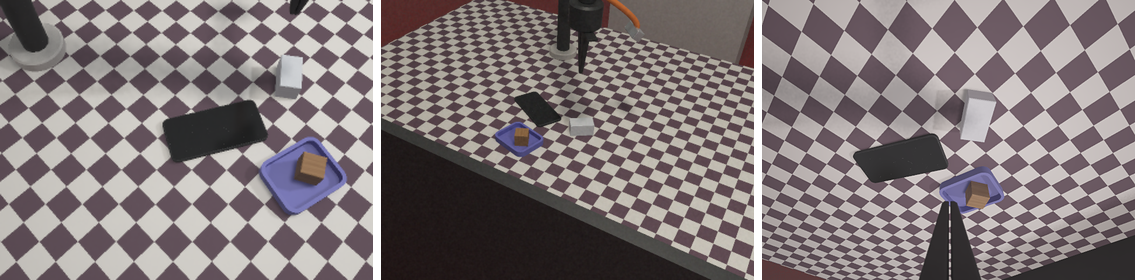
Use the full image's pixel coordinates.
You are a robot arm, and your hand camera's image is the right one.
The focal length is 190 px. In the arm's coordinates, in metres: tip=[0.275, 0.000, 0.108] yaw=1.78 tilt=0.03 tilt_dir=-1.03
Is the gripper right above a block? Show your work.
Block: at (976, 115)
Spot straight below the gripper: (952, 112)
Offset right in the picture ≈ 0.031 m
Offset up in the picture ≈ 0.010 m
Picture right, in the arm's axes = (cos(yaw), sin(yaw)) = (cos(1.78), sin(1.78)) = (-0.208, 0.978)
Picture up, in the arm's axes = (-sin(yaw), cos(yaw)) = (-0.978, -0.208)
Move = offset right × picture right + offset up × picture up = 0.031 × (-0.208, 0.978) + 0.010 × (-0.978, -0.208) = (-0.016, 0.028) m
New position = tip + move = (0.275, 0.000) + (-0.016, 0.028) = (0.259, 0.028) m
Length of the move = √((-0.016)² + 0.028²) = 0.032 m
Lined up (within 0.02 m)? 0.032 ≥ 0.02, so no
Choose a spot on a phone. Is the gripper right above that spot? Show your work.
Phone: at (902, 159)
Spot straight below the gripper: (952, 112)
Offset right in the picture ≈ -0.084 m
Offset up in the picture ≈ -0.082 m
Picture right, in the arm's axes = (cos(yaw), sin(yaw)) = (cos(1.78), sin(1.78)) = (-0.208, 0.978)
Picture up, in the arm's axes = (-sin(yaw), cos(yaw)) = (-0.978, -0.208)
Move = offset right × picture right + offset up × picture up = -0.084 × (-0.208, 0.978) + (-0.082) × (-0.978, -0.208) = (0.098, -0.065) m
New position = tip + move = (0.275, 0.000) + (0.098, -0.065) = (0.373, -0.065) m
Length of the move = √(0.098² + (-0.065)²) = 0.118 m
Lined up (within 0.02 m)? 0.118 ≥ 0.02, so no
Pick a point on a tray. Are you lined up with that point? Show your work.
Tray: at (961, 188)
Spot straight below the gripper: (952, 112)
Offset right in the picture ≈ 0.016 m
Offset up in the picture ≈ -0.159 m
Picture right, in the arm's axes = (cos(yaw), sin(yaw)) = (cos(1.78), sin(1.78)) = (-0.208, 0.978)
Picture up, in the arm's axes = (-sin(yaw), cos(yaw)) = (-0.978, -0.208)
Move = offset right × picture right + offset up × picture up = 0.016 × (-0.208, 0.978) + (-0.159) × (-0.978, -0.208) = (0.152, 0.049) m
New position = tip + move = (0.275, 0.000) + (0.152, 0.049) = (0.427, 0.049) m
Length of the move = √(0.152² + 0.049²) = 0.160 m
Lined up (within 0.02 m)? 0.160 ≥ 0.02, so no
